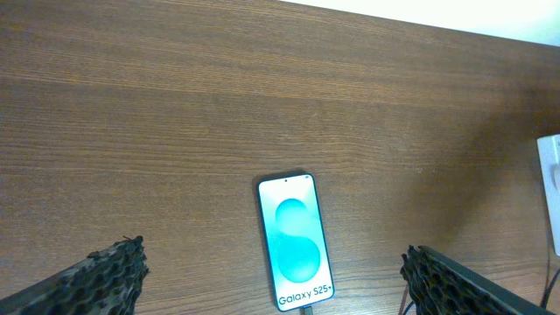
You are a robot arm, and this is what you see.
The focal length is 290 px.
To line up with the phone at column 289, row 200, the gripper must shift right.
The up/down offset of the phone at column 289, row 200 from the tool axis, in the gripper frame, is 5.2 inches down.
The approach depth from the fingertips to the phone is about 8.9 inches.
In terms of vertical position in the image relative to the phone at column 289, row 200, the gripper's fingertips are further down.
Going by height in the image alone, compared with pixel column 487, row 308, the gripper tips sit higher.
